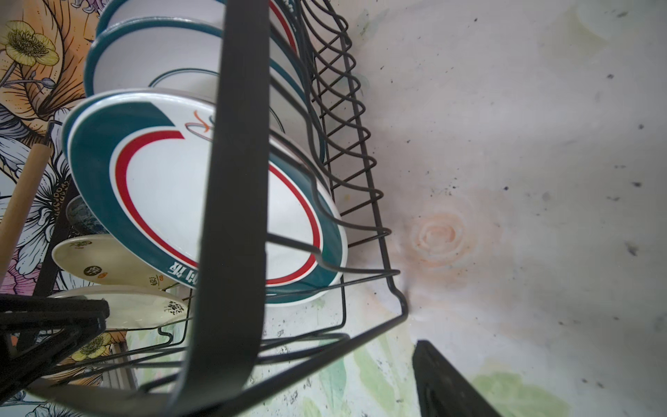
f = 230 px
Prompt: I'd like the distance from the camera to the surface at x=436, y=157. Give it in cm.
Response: Looks like 17.9 cm.

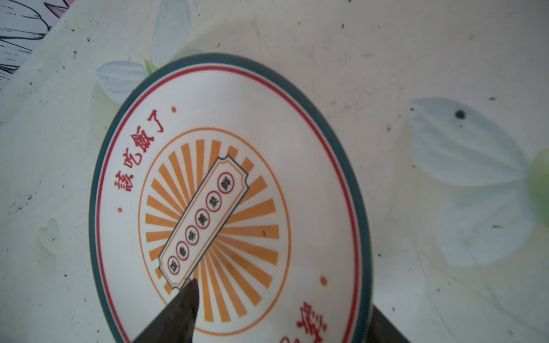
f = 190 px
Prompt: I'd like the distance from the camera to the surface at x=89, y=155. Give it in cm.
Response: Looks like 17.5 cm.

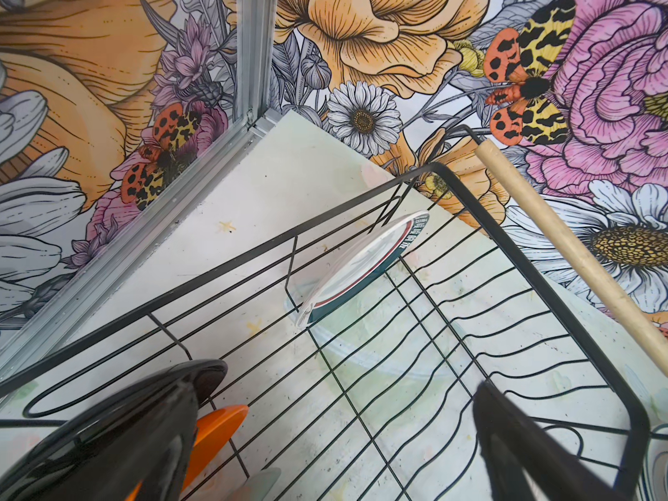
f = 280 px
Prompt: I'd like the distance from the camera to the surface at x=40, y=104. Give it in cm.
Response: Looks like 22.2 cm.

